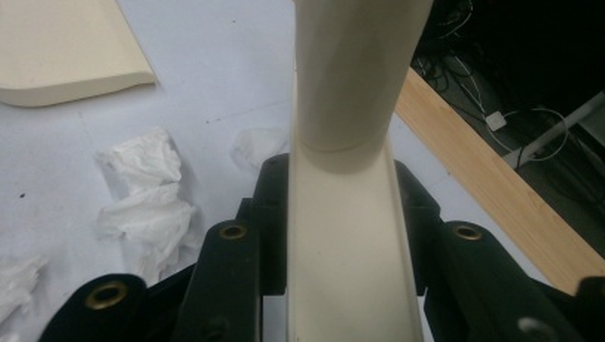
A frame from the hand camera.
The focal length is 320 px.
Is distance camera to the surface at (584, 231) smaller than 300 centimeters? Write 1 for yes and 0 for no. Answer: 1
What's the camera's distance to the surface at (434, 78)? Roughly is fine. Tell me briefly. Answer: Depth: 153 centimeters.
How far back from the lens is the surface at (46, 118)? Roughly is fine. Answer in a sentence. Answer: I'd estimate 21 centimeters.
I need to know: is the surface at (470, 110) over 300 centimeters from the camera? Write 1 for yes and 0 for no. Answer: 0
